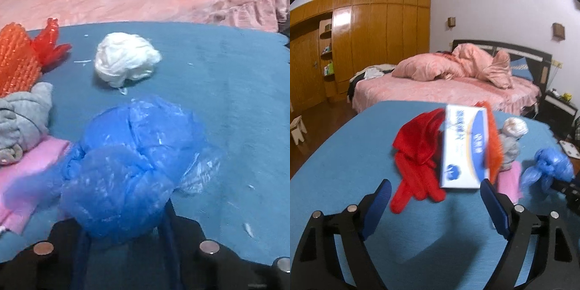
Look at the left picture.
How distant is the white wad near (125, 59) from the crumpled blue plastic bag near (125, 174)? 0.129 m
Teleop here, how wide is the white wad near (125, 59) so I can set the jaws? 0.052 m
Estimate the real-world distance between the blue tablecloth near (231, 106) and the grey cloth near (15, 123). 0.159 m
